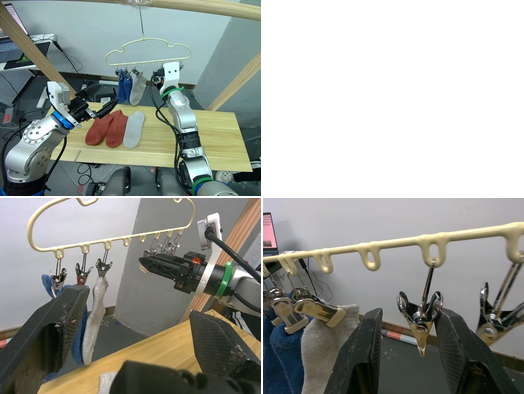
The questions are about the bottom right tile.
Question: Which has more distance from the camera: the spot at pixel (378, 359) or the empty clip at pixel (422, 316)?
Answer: the empty clip at pixel (422, 316)

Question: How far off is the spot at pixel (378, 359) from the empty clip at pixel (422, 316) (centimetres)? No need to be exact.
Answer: approx. 4 centimetres

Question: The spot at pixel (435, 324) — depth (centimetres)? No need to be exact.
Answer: approx. 10 centimetres

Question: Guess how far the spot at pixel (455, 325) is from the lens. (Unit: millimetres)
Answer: approx. 76 millimetres

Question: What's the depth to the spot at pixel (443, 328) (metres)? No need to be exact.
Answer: approx. 0.09 metres

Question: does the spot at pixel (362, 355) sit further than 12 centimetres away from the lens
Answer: no

